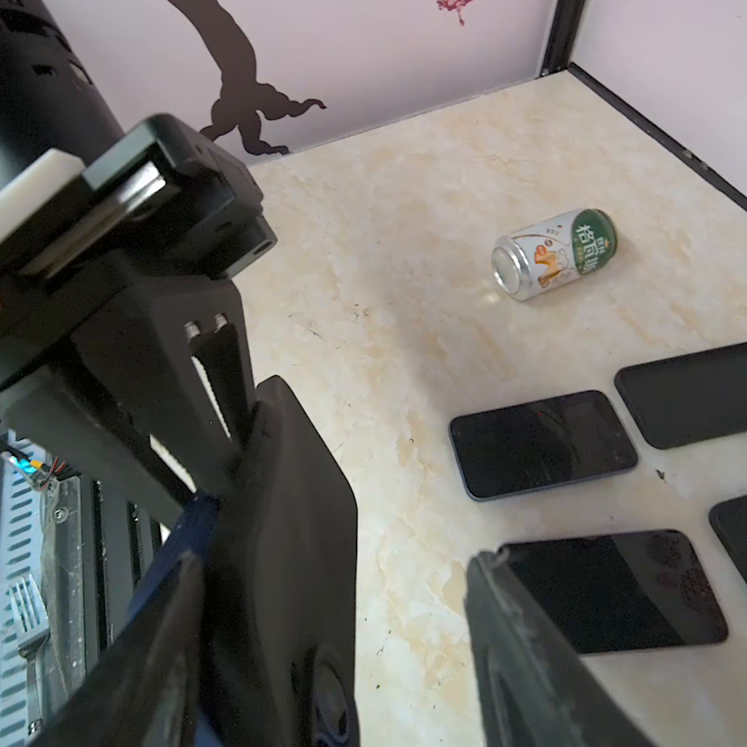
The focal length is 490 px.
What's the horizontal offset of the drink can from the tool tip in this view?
Something like 8.3 inches right.
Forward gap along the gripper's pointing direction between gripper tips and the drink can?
15.0 inches along the approach axis.
